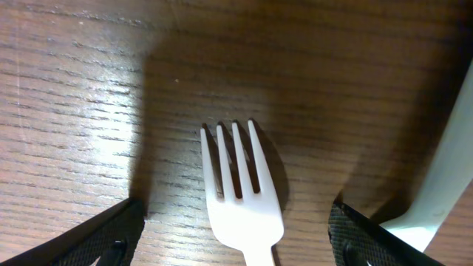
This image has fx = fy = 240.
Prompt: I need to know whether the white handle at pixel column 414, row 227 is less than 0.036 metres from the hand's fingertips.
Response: No.

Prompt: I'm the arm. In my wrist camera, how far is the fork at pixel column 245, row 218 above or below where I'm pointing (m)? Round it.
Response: 0.01 metres up.

